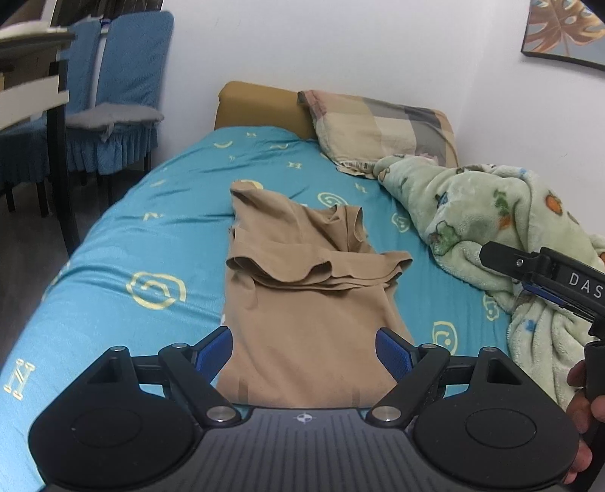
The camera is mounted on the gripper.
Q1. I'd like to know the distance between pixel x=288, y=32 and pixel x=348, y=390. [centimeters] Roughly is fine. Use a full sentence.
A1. Pixel x=348, y=390 lies at a distance from pixel x=288, y=32 of about 128 cm.

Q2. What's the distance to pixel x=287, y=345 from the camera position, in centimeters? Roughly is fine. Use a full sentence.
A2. The range from the camera to pixel x=287, y=345 is 27 cm.

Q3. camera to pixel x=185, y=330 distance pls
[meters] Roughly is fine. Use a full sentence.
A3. From where the picture was taken, pixel x=185, y=330 is about 0.27 m away.

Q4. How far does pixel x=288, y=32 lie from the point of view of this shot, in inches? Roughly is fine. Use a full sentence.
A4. From the lens, pixel x=288, y=32 is about 35 in away.

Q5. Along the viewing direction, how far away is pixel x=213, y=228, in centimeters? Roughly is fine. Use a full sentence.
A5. In camera coordinates, pixel x=213, y=228 has a depth of 42 cm.

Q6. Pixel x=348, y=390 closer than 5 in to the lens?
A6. no

